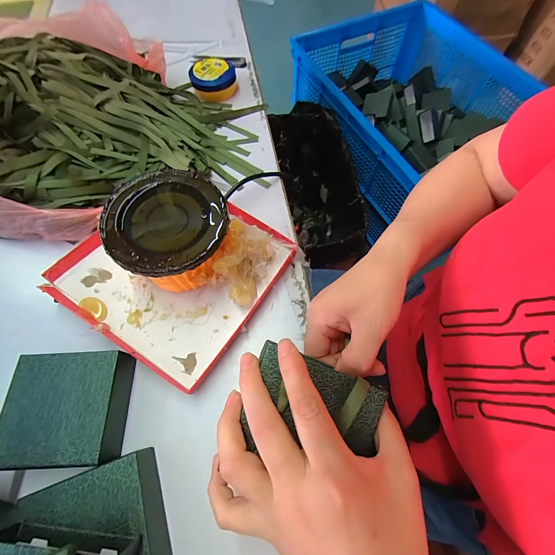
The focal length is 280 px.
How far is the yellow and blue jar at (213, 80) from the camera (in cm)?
45.7
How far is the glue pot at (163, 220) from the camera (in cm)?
29.0
